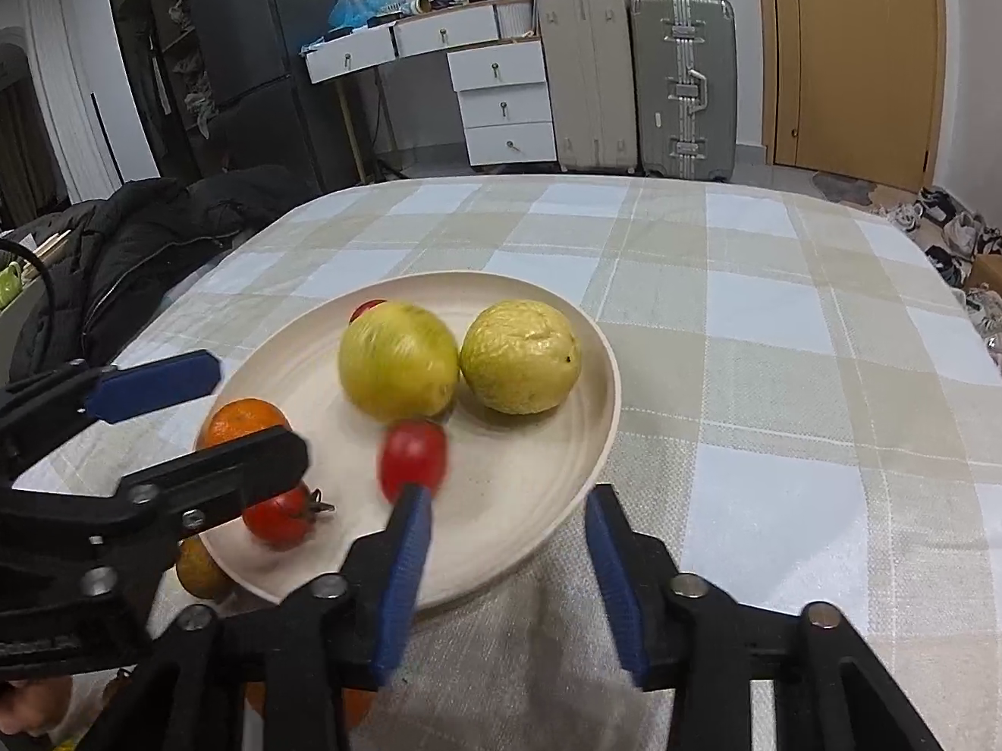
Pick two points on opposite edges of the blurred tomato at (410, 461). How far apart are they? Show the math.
Actual size ≈ 2.9 cm
Opposite edges: (378, 461), (447, 461)
Size in pixels = 447 - 378 = 69 px
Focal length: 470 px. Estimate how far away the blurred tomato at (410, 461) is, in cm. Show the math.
Depth = focal length * actual size / size in pixels = 470 * 2.9 / 69 = 19.8 cm
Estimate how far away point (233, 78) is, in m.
1.70
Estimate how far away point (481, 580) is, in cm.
14.0
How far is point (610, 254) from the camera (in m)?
0.34
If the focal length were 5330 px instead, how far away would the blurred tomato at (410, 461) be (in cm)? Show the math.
Depth = focal length * actual size / size in pixels = 5330 * 2.9 / 69 = 224.0 cm
